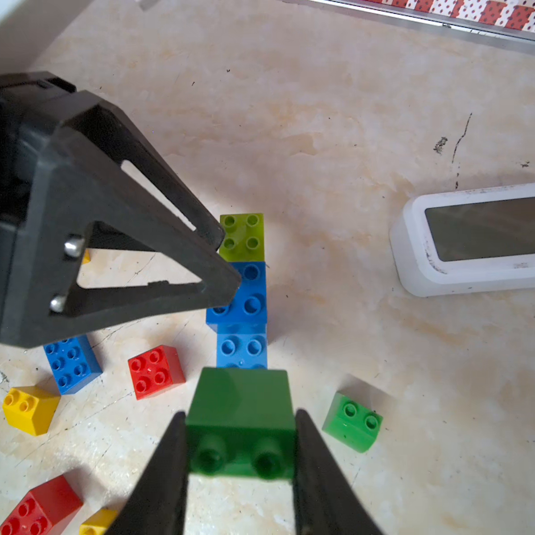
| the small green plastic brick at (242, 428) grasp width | 3.1cm. |
